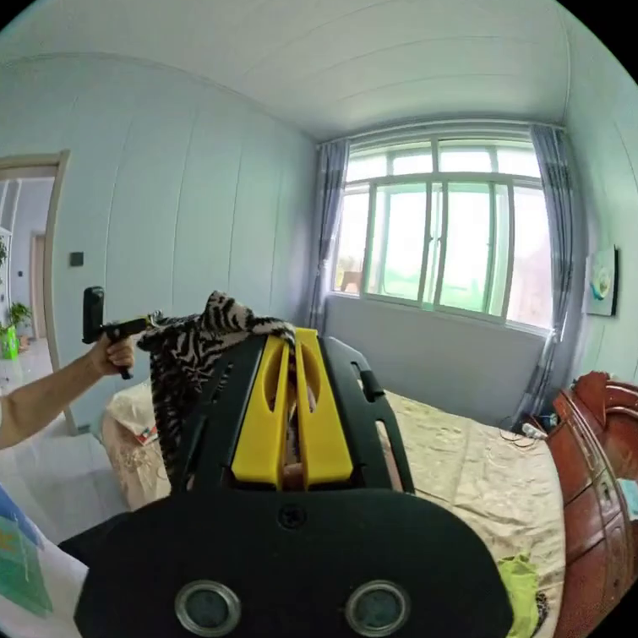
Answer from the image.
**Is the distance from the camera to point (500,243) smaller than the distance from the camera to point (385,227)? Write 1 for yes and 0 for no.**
1

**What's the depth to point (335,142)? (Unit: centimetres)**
about 291cm

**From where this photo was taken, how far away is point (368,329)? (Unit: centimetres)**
about 297cm

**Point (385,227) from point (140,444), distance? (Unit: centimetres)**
about 326cm

